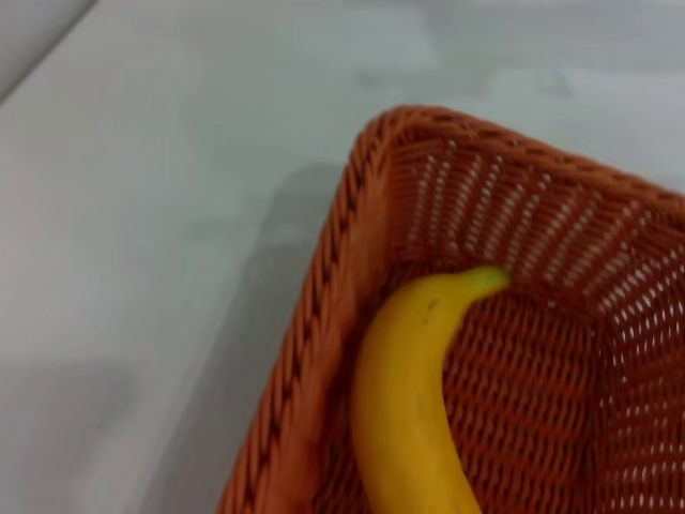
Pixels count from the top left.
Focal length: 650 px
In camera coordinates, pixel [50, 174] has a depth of 382 mm.
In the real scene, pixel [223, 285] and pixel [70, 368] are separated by 89 mm, point to point.
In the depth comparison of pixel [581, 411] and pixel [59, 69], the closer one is pixel [581, 411].
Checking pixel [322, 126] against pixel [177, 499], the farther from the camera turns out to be pixel [322, 126].
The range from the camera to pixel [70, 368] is 336 mm.
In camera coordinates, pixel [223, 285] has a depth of 367 mm.
